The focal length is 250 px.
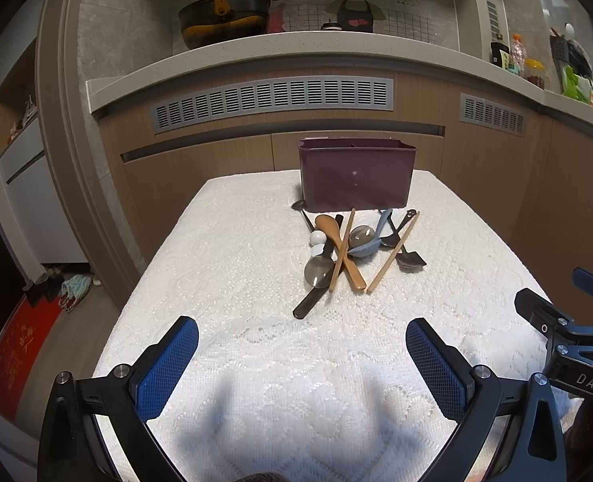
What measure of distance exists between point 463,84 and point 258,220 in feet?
1.996

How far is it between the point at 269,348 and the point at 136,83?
641 mm

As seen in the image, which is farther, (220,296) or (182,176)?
(182,176)

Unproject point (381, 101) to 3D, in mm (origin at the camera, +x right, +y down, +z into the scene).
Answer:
(195, -324, 477)

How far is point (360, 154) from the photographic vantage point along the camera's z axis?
337 mm

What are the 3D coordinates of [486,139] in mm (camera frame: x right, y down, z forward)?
(532, -289, 493)

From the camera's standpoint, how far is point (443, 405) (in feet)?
0.204

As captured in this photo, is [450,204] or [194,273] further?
[450,204]

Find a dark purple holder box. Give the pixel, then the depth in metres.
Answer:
[356, 172], 0.353 metres

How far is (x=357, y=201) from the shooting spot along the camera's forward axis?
15.05 inches

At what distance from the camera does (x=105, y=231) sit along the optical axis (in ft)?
1.799

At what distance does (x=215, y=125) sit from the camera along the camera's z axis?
517mm

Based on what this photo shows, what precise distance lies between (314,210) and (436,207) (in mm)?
226

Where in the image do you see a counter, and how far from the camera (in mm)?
(300, 47), 396 mm

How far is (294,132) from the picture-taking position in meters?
0.533

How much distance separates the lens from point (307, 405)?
15.4 centimetres

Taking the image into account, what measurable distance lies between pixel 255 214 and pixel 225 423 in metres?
0.315

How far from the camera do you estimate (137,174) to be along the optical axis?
57.8 centimetres

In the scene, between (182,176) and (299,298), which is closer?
(299,298)

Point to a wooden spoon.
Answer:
(340, 250)

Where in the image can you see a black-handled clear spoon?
(316, 282)
